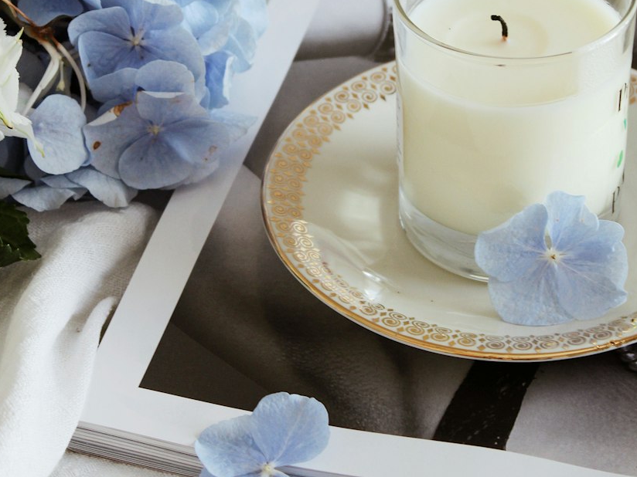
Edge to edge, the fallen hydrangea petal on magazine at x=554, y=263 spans 4.3 centimetres.
